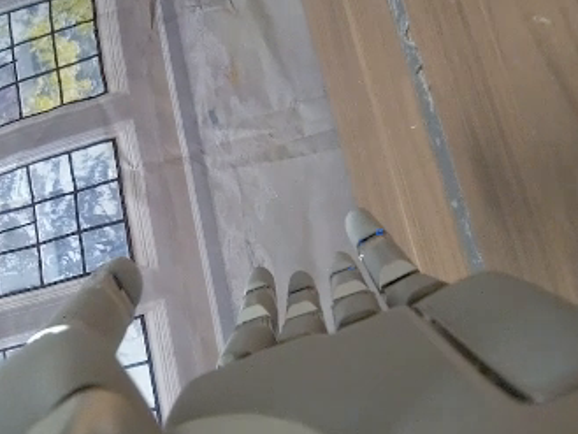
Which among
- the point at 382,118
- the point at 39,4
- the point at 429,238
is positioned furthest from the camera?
the point at 39,4

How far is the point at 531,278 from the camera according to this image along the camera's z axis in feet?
0.664

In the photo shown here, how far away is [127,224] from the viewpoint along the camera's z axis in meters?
0.501

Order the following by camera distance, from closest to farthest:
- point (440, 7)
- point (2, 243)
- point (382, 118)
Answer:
point (440, 7)
point (382, 118)
point (2, 243)

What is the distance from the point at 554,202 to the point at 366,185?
0.277m

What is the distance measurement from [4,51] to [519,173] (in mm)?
673

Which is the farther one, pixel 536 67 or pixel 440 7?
pixel 440 7

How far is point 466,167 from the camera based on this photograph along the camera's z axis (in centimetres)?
23.7

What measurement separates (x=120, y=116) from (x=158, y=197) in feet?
0.404

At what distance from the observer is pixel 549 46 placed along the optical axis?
160mm

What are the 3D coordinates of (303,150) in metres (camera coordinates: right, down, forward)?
(0.014, -0.079, 0.526)

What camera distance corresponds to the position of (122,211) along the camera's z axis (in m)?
0.504

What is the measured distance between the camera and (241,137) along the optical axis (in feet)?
1.735

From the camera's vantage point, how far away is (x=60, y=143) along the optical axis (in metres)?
0.522

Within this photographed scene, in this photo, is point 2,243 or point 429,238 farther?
point 2,243

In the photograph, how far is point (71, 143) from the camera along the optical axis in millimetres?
522

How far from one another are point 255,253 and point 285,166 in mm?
114

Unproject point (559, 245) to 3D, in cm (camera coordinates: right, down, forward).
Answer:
(11.0, 1.1, 17.8)

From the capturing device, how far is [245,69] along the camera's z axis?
546mm

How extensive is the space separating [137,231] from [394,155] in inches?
13.13

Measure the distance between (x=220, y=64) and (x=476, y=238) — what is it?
1.377 ft

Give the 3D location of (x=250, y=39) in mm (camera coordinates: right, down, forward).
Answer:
(-58, -225, 554)

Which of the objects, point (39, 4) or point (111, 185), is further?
point (39, 4)
